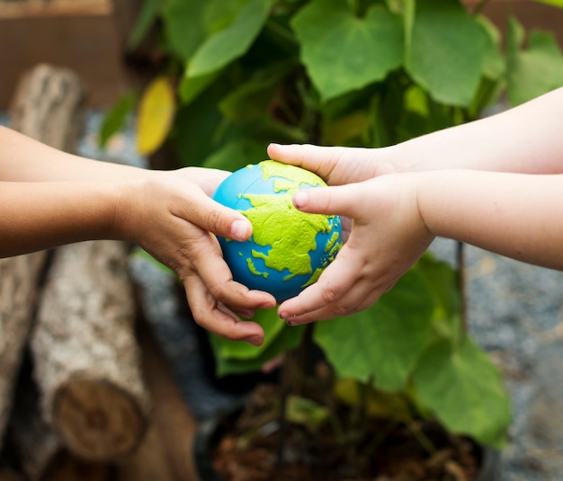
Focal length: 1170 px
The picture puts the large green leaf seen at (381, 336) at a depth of 81.5 centimetres.
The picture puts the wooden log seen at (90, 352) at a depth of 103.0 centimetres.
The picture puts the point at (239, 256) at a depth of 64.8 centimetres.
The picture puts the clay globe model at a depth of 64.2 centimetres.
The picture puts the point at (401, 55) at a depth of 77.5 centimetres.
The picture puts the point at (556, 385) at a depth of 128.6 centimetres.
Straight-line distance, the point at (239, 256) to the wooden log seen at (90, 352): 41.8 centimetres.
